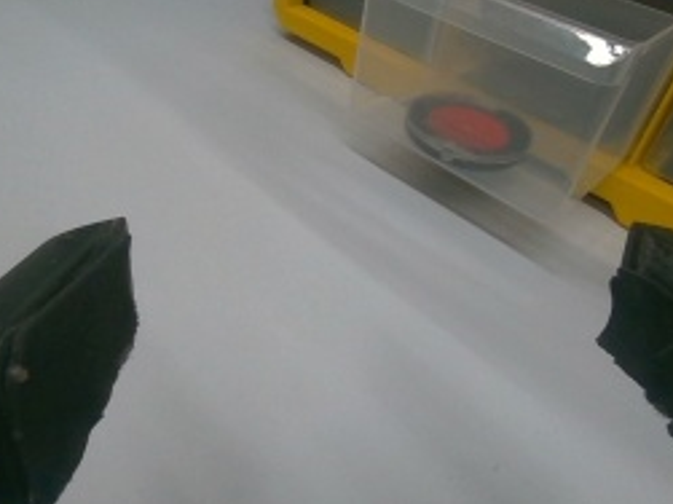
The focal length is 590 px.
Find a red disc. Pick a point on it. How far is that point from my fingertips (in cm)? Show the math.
Where the fingertips would meet: pixel (359, 252), depth ≈ 11.2 cm
Red disc: pixel (462, 121), depth ≈ 24.5 cm
Forward = object depth - fingertip depth = 24.5 - 11.2 = 13.3 cm
Right of the fingertips ≈ 5.4 cm
Down from the fingertips ≈ -4.7 cm
Total distance = √(forward² + right² + down²) = √(13.3² + 5.4² + (-4.7)²) = 15.1 cm
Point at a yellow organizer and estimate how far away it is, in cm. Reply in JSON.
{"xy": [647, 199], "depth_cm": 27.4}
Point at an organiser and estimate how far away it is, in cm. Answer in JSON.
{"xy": [516, 57], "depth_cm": 21.7}
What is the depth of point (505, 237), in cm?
26.9
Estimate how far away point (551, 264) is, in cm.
25.8
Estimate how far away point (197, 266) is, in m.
0.229
